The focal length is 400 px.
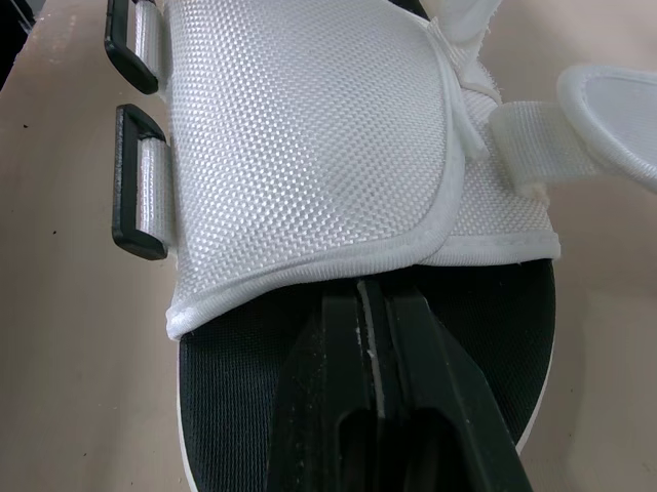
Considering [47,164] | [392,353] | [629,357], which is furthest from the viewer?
[47,164]

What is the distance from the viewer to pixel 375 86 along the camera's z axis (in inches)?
3.95

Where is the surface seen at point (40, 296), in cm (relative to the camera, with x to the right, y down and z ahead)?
(-9.6, 1.6, 13.2)

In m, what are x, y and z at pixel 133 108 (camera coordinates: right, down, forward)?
(-0.049, -0.036, 0.101)

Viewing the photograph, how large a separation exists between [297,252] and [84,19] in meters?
0.250

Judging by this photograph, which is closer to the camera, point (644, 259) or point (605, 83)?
point (605, 83)

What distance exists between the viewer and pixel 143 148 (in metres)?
0.099

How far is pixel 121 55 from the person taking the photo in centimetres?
10.3

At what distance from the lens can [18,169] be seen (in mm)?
168

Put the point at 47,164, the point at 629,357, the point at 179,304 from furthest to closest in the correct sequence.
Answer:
the point at 47,164 → the point at 629,357 → the point at 179,304

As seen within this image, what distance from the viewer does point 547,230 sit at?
10.2 cm

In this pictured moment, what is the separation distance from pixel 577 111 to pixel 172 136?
0.320ft

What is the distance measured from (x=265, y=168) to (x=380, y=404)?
55 mm

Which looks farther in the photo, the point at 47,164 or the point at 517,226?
the point at 47,164

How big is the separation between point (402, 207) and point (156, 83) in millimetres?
79

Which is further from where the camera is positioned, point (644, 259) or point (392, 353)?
point (644, 259)

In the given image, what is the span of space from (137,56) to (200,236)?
0.188 feet

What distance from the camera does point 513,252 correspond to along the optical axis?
9.7 cm

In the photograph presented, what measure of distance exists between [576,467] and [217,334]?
0.303ft

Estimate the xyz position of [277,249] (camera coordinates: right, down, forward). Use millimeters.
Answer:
(-10, 0, 80)

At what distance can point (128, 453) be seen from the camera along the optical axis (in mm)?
105

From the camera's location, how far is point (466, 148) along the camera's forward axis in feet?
0.336

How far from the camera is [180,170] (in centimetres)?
9.9
